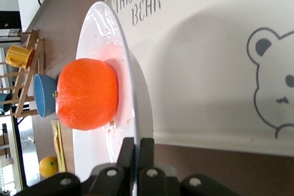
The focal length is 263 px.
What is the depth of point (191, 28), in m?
0.304
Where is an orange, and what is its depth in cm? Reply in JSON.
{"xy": [86, 94], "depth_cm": 22.8}
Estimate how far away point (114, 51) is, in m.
0.240
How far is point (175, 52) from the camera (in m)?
0.329
